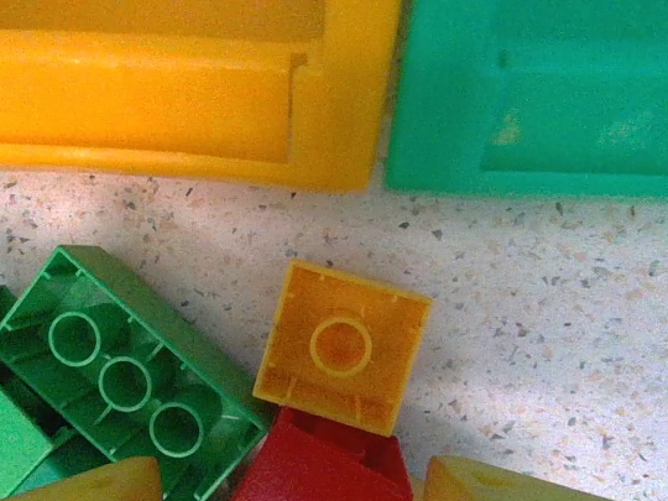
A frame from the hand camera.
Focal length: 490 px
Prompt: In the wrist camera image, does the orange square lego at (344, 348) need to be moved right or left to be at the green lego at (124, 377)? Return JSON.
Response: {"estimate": "left"}

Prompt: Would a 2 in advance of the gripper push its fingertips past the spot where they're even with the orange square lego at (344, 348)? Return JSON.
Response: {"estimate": true}

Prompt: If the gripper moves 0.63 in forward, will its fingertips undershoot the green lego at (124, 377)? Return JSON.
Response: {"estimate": true}

